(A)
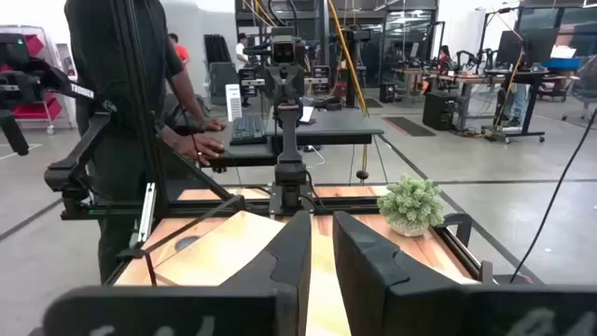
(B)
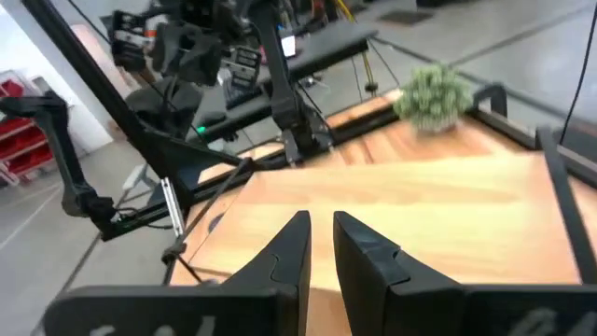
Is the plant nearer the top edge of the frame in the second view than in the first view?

Yes.

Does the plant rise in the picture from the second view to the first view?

No.

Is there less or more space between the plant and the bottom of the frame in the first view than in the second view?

Less.

